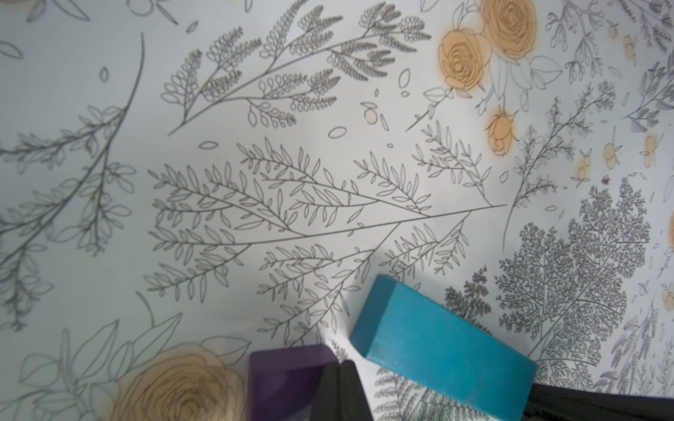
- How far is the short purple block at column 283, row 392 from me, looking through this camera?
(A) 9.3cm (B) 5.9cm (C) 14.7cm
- A
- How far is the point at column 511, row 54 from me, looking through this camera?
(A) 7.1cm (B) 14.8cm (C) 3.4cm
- B
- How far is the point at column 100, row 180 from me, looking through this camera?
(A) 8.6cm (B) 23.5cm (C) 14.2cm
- A
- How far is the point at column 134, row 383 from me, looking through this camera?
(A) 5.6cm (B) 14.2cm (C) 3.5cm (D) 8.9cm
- D
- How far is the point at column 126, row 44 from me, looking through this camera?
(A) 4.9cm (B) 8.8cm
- B
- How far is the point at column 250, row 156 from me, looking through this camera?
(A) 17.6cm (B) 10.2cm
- B
